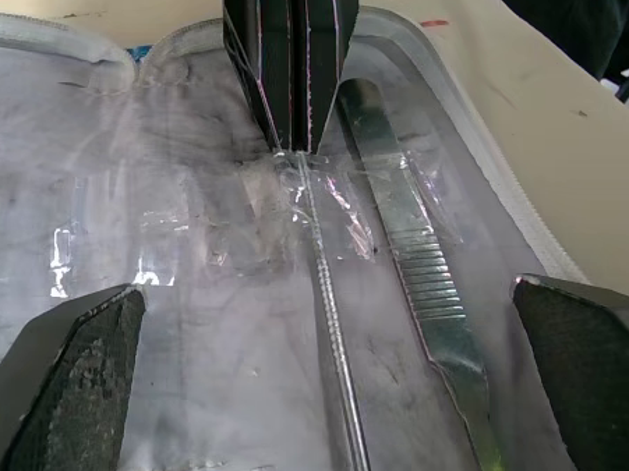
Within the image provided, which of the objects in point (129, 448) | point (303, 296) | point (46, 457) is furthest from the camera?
point (303, 296)

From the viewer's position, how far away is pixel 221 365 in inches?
3.62

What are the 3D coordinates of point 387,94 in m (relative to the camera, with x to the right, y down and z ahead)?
(0.019, -0.038, 0.149)

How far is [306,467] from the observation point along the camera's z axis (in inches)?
3.23

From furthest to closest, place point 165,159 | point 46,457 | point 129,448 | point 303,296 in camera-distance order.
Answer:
1. point 165,159
2. point 303,296
3. point 129,448
4. point 46,457

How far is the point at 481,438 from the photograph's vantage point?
0.088 meters

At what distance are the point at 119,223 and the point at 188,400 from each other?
42 mm

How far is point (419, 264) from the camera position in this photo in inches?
4.37

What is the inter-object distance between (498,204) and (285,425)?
0.068 meters

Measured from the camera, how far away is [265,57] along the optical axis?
0.121 m

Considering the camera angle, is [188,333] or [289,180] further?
[289,180]

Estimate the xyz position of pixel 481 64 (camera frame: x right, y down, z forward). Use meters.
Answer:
(0.052, -0.053, 0.174)

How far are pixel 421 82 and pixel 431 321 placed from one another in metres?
0.077

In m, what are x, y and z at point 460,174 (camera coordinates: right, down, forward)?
(0.033, -0.014, 0.128)

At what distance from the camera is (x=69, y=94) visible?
5.62 inches

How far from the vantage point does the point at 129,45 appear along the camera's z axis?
17.1 centimetres

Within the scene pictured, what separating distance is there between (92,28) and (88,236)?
0.105 m

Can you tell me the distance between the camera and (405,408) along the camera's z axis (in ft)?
0.295

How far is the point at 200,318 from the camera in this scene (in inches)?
3.84

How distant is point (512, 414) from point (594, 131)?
0.309ft

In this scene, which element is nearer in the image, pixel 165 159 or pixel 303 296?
pixel 303 296

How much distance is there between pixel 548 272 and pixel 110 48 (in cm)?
12.8

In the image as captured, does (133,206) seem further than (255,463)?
Yes
